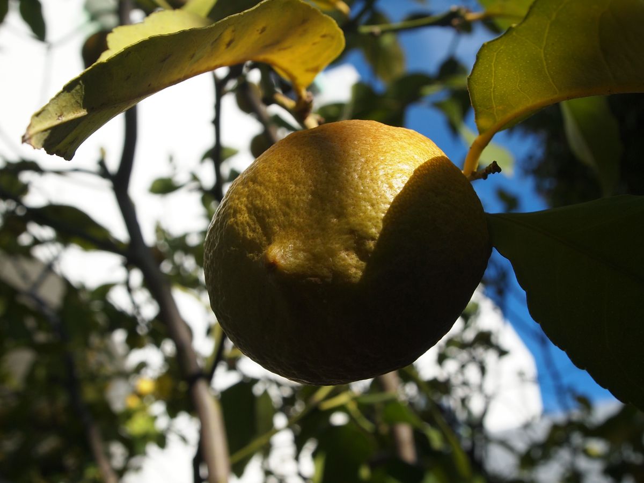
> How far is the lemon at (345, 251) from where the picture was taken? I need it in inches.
6.9
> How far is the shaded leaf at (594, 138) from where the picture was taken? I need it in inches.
10.8
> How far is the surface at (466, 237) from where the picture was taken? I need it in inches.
7.2
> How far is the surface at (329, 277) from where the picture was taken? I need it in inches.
6.9
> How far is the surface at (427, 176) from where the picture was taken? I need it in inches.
7.3
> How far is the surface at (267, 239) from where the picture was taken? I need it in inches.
7.1
